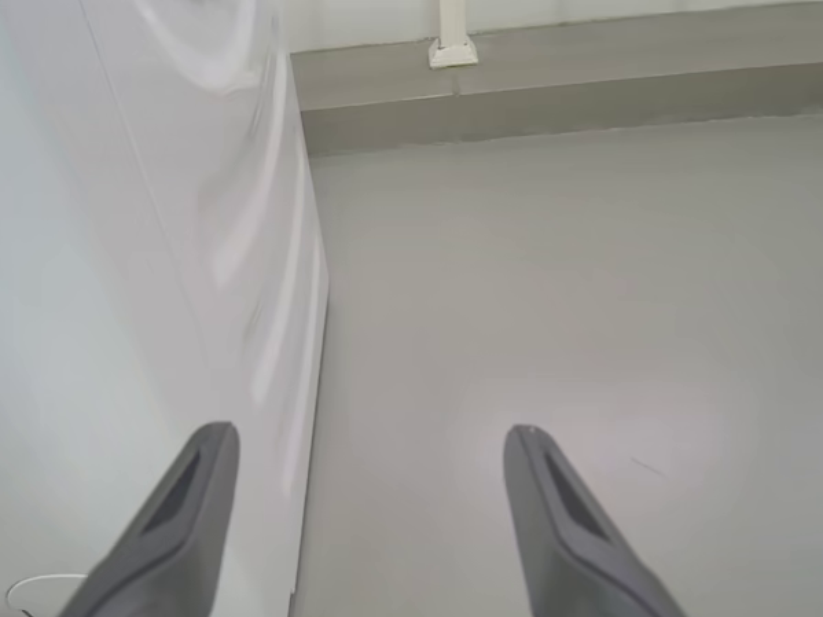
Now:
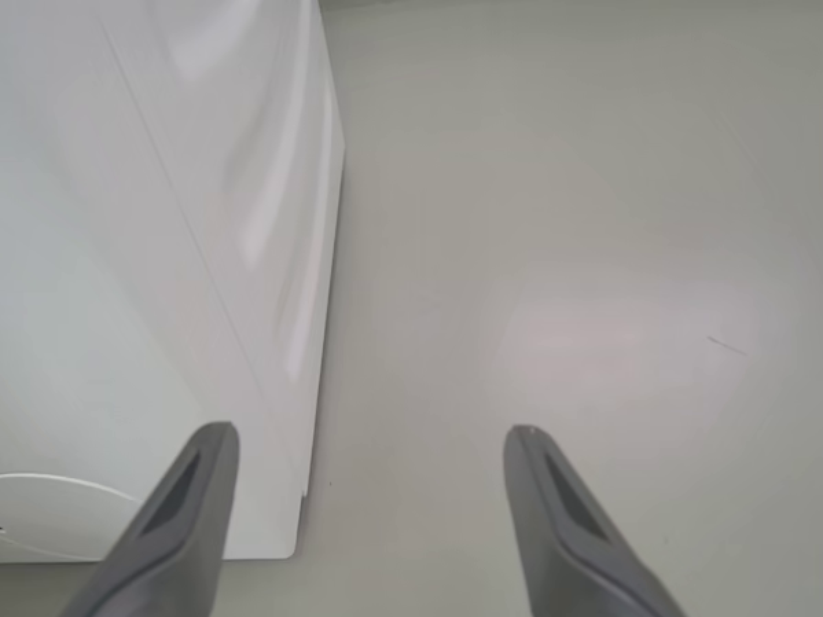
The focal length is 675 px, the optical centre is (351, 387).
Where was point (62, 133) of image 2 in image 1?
[148, 348]
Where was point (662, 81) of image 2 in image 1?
[599, 234]
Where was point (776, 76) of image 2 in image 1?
[694, 232]
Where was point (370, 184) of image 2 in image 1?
[351, 316]
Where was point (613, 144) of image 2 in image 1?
[557, 288]
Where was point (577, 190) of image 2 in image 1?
[527, 327]
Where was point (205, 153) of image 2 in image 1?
[228, 328]
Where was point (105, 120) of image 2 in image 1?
[171, 330]
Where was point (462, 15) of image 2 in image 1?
[432, 168]
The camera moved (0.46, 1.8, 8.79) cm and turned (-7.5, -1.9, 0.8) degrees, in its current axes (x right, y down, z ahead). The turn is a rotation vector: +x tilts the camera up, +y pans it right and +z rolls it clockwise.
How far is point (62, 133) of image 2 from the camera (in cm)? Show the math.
In image 1: (148, 348)
Lens distortion: small
Without the rotation = (148, 348) rotated by (7.5, 1.9, -0.8) degrees = (168, 262)
Parallax in y = 262 - 133 = 129 px
Pixels from centre = 262 - 387 = -125 px
Depth = (focal length * move down - pixels from centre * move ahead) / parallax = (675 * 1.8 - (-125) * 8.79) / 129 = (1215 - (-1098.75)) / 129 = 2313.75 / 129 = 17.9 cm
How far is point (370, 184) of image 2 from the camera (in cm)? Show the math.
In image 1: (351, 316)
Lens distortion: small
Without the rotation = (351, 316) rotated by (7.5, 1.9, -0.8) degrees = (372, 225)
Parallax in y = 225 - 184 = 41 px
Pixels from centre = 225 - 387 = -162 px
Depth = (focal length * move down - pixels from centre * move ahead) / parallax = (675 * 1.8 - (-162) * 8.79) / 41 = (1215 - (-1423.98)) / 41 = 2638.98 / 41 = 64.4 cm
